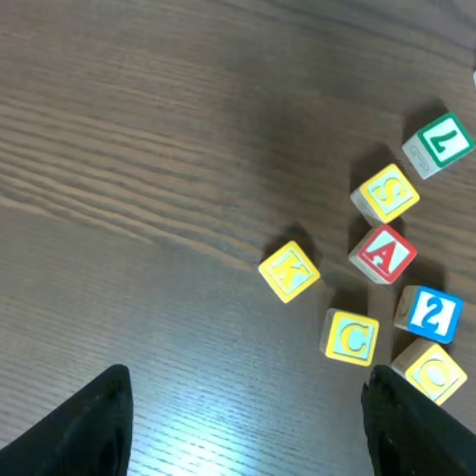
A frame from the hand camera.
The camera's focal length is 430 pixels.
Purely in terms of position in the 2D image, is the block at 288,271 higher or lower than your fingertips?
higher
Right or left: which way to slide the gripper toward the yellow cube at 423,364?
right
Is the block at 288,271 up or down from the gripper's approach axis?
down
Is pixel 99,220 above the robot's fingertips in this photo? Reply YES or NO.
YES
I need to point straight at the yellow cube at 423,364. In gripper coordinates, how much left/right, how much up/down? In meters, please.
0.115 meters to the right, then 0.119 meters down
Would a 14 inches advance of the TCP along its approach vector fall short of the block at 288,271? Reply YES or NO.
NO
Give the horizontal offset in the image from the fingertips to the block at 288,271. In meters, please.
0.030 meters to the right
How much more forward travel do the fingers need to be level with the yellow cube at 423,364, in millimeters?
around 138 millimeters
